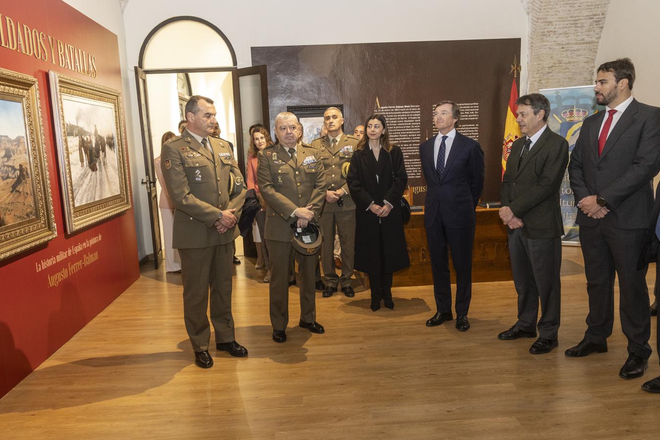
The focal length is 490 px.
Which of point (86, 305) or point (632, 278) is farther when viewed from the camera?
point (86, 305)

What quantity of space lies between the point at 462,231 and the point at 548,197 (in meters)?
0.77

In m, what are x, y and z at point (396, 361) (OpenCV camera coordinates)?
(0.49, 1.03, 3.61)

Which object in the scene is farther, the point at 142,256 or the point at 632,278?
the point at 142,256

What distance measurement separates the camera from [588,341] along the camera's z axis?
3619 millimetres

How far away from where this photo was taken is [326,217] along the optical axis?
17.1 ft

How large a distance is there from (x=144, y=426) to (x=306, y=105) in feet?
17.1

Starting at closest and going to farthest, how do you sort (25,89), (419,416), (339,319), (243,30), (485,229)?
(419,416)
(25,89)
(339,319)
(485,229)
(243,30)

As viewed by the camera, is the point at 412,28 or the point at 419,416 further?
the point at 412,28

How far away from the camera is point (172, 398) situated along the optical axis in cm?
316

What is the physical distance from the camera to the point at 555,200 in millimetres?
3669

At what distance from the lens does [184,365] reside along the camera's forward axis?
366 cm

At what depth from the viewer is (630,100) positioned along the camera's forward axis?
3213mm

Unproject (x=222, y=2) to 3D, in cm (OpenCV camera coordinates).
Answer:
(-149, -302, 686)

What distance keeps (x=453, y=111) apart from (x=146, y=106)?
14.6 feet

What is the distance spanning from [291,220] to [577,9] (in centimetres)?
610

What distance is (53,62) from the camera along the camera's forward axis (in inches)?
167

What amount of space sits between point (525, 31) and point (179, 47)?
16.7ft

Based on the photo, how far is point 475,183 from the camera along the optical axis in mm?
4125

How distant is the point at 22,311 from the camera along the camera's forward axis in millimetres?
3533

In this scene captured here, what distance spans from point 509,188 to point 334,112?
83.8 inches

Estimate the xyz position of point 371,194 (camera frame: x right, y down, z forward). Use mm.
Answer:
(384, -232, 4586)

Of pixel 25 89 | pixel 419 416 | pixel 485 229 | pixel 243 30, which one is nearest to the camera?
pixel 419 416
